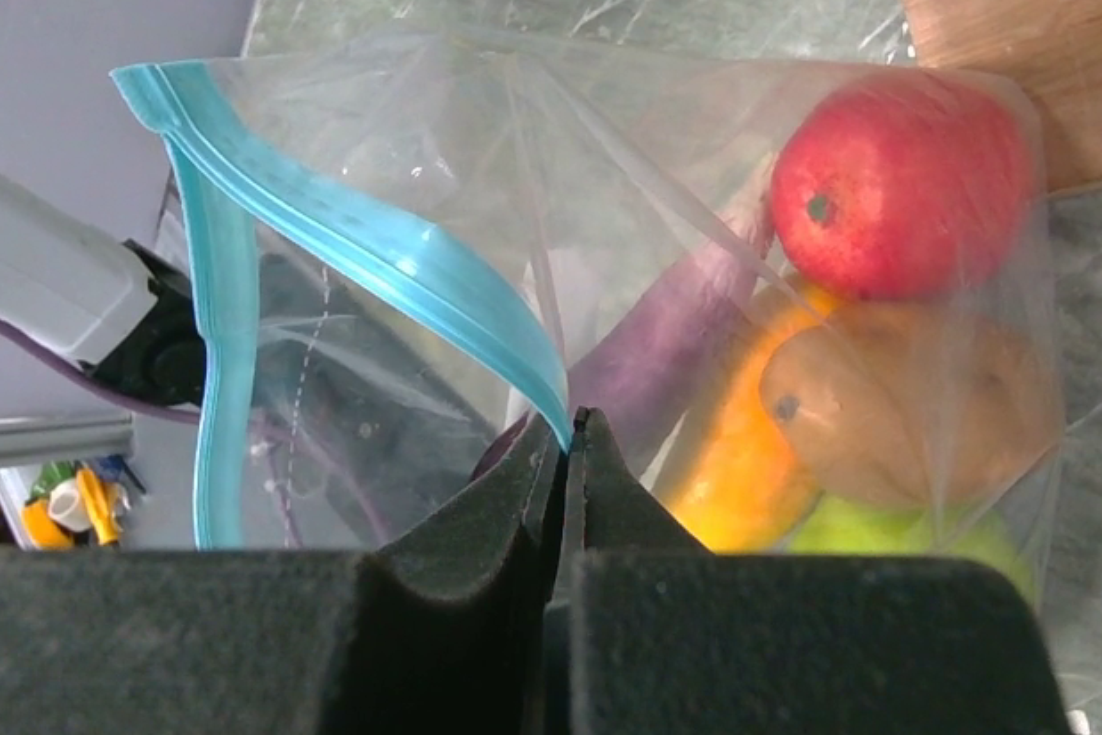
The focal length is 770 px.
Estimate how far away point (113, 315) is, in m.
0.393
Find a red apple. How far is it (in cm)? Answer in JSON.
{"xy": [898, 184], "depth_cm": 22.4}
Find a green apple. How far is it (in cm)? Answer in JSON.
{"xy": [883, 531], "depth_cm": 23.3}
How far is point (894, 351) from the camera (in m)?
0.237
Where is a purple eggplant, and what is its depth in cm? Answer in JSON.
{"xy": [670, 353], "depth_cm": 27.0}
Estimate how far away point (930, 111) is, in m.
0.229
